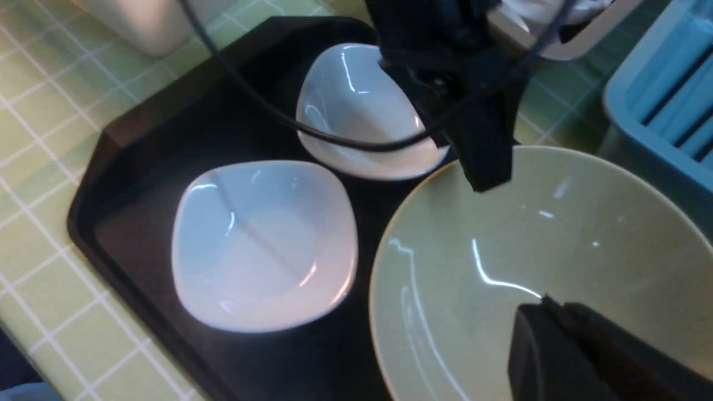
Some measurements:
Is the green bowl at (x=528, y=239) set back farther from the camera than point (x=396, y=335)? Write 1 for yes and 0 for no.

1

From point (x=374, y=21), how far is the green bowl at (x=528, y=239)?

20 centimetres.

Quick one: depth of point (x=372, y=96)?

44 centimetres.

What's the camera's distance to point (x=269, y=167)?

39 centimetres.

